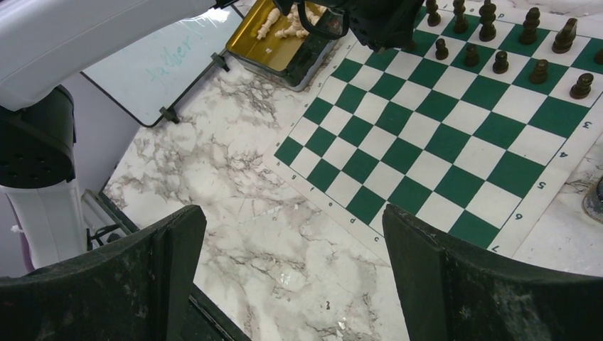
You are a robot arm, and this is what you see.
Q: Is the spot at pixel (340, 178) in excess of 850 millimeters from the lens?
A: No
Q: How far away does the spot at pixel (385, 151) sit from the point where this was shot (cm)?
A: 38.6 centimeters from the camera.
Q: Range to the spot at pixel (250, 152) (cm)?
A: Roughly 50.3 centimeters from the viewpoint.
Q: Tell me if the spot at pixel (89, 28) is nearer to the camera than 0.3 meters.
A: Yes
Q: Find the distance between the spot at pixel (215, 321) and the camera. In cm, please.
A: The spot at pixel (215, 321) sits about 42.6 centimeters away.
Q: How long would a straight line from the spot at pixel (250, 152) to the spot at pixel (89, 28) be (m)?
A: Just about 0.301 meters.
